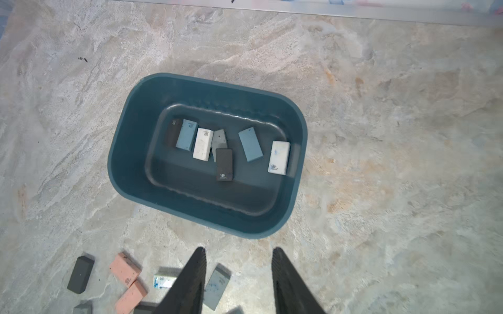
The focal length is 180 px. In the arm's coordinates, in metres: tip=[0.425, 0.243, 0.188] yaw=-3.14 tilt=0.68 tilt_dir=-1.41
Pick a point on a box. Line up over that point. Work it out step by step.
Box: pixel (128, 163)
Spot straight below the gripper: (254, 223)
Offset right in the image ≈ -0.183 m
Offset up in the image ≈ 0.074 m
Image right, in the arm's axes = (cos(yaw), sin(yaw)) = (cos(-3.14), sin(-3.14)) = (-1.000, -0.002)
Image up, in the arm's axes = (-sin(yaw), cos(yaw)) = (0.002, -1.000)
Move = offset right × image right + offset up × image up = -0.183 × (-1.000, -0.002) + 0.074 × (0.002, -1.000) = (0.183, -0.074) m
Goal = tip + move = (0.425, 0.243) + (0.183, -0.074) = (0.608, 0.169) m
Length of the move = √(0.183² + (-0.074)²) = 0.197 m
Lined up before moving (within 0.02 m)? 0.197 ≥ 0.02, so no
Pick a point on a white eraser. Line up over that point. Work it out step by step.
White eraser: pixel (279, 157)
Spot straight below the gripper: (254, 223)
Offset right in the image ≈ 0.034 m
Offset up in the image ≈ 0.083 m
Image right, in the arm's axes = (cos(yaw), sin(yaw)) = (cos(-3.14), sin(-3.14)) = (-1.000, -0.002)
Image up, in the arm's axes = (-sin(yaw), cos(yaw)) = (0.002, -1.000)
Move = offset right × image right + offset up × image up = 0.034 × (-1.000, -0.002) + 0.083 × (0.002, -1.000) = (-0.034, -0.083) m
Goal = tip + move = (0.425, 0.243) + (-0.034, -0.083) = (0.391, 0.160) m
Length of the move = √((-0.034)² + (-0.083)²) = 0.090 m
Lined up before moving (within 0.02 m)? 0.090 ≥ 0.02, so no
